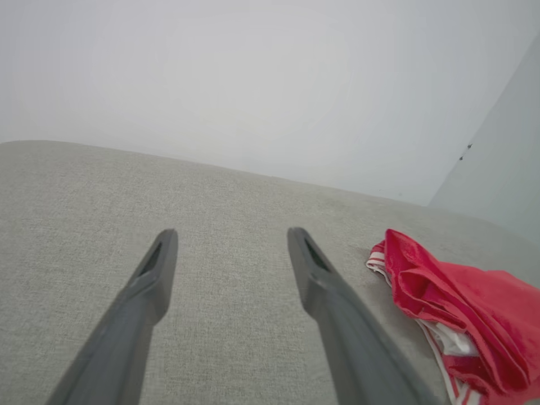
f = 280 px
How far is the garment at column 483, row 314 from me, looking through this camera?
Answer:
The distance between the lens and the garment at column 483, row 314 is 25.4 centimetres.
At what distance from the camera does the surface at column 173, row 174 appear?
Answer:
From the lens, the surface at column 173, row 174 is about 41.8 centimetres away.
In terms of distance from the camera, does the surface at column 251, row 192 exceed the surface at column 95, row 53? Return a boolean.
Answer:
false
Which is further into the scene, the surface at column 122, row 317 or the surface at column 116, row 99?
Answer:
Checking the surface at column 122, row 317 against the surface at column 116, row 99, the farther from the camera turns out to be the surface at column 116, row 99.
